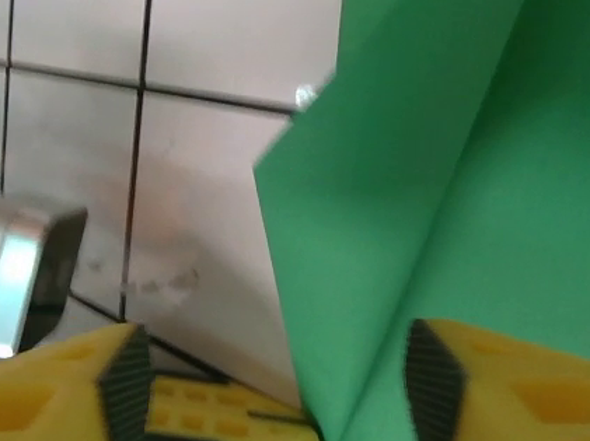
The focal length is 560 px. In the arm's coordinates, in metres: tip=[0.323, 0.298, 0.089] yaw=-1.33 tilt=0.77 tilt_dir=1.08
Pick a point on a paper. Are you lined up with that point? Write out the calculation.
Paper: pixel (492, 182)
Spot straight below the gripper: (437, 271)
Offset right in the image ≈ 0.015 m
Offset up in the image ≈ 0.025 m
Image right, in the arm's axes = (cos(yaw), sin(yaw)) = (cos(-1.33), sin(-1.33)) = (0.238, -0.971)
Image up, in the arm's axes = (-sin(yaw), cos(yaw)) = (0.971, 0.238)
Move = offset right * image right + offset up * image up = 0.015 * (0.238, -0.971) + 0.025 * (0.971, 0.238) = (0.028, -0.009) m
Target = tip + move = (0.323, 0.298) + (0.028, -0.009) = (0.351, 0.289) m
Length of the move = sqrt(0.028^2 + (-0.009)^2) = 0.029 m
Lined up (within 0.02 m)? 0.029 >= 0.02, so no
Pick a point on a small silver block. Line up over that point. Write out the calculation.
Small silver block: pixel (2, 280)
Spot straight below the gripper: (437, 271)
Offset right in the image ≈ -0.090 m
Offset up in the image ≈ 0.002 m
Image right, in the arm's axes = (cos(yaw), sin(yaw)) = (cos(-1.33), sin(-1.33)) = (0.238, -0.971)
Image up, in the arm's axes = (-sin(yaw), cos(yaw)) = (0.971, 0.238)
Move = offset right * image right + offset up * image up = -0.090 * (0.238, -0.971) + 0.002 * (0.971, 0.238) = (-0.019, 0.088) m
Target = tip + move = (0.323, 0.298) + (-0.019, 0.088) = (0.304, 0.386) m
Length of the move = sqrt((-0.019)^2 + 0.088^2) = 0.090 m
Lined up already (within 0.02 m)? 0.090 >= 0.02, so no
